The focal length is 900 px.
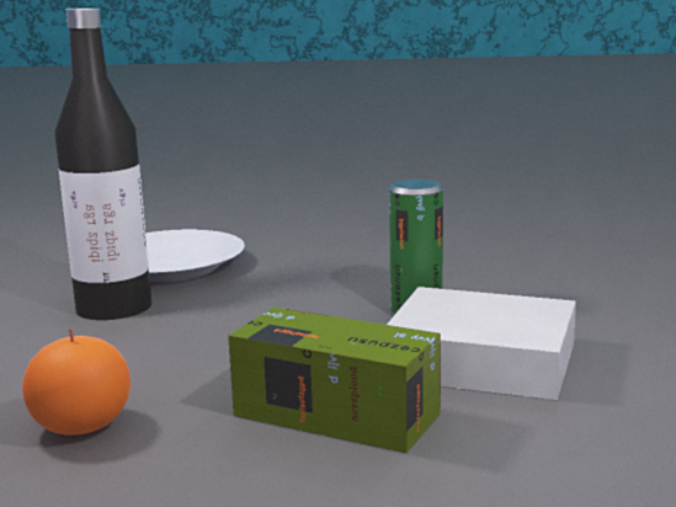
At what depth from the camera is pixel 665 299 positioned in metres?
0.926

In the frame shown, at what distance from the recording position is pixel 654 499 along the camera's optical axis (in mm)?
578

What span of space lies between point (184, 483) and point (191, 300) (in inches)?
14.45

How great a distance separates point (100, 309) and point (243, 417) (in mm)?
277

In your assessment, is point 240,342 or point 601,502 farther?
point 240,342

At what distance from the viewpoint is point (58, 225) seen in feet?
4.214

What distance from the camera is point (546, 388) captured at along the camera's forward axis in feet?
2.351

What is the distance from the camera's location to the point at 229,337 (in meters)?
0.695

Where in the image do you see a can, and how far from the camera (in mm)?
[415, 238], 865 mm

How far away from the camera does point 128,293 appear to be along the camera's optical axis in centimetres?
92.7

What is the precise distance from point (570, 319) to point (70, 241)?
1.612 feet

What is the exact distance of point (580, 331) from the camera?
33.55 inches

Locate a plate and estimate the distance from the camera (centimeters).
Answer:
(189,254), 112.3 centimeters

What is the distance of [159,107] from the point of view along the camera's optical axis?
241.5 cm

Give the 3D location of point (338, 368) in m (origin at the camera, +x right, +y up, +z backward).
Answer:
(0.000, -0.083, -0.655)

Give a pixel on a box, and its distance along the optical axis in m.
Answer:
[336, 377], 0.658 m

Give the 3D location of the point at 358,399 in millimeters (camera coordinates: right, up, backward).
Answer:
(15, -105, -654)

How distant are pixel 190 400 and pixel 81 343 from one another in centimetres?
10.6
